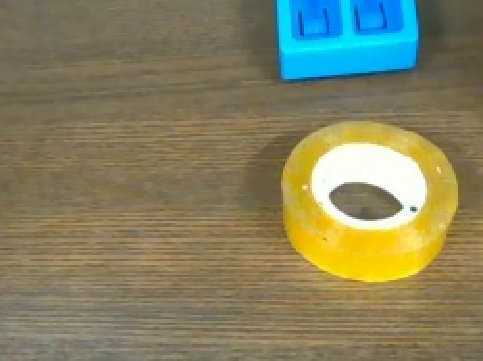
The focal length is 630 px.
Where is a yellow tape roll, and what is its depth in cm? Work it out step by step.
Pixel: (374, 154)
Opposite edges: (283, 201), (457, 201)
Size in pixels = 457 - 283 = 174 px
True size: about 5.5 cm
Depth = focal length * true size / size in pixels = 630 * 5.5 / 174 = 19.9 cm
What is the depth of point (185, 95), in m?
0.26
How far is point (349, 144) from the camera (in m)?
0.21
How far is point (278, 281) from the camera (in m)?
0.21
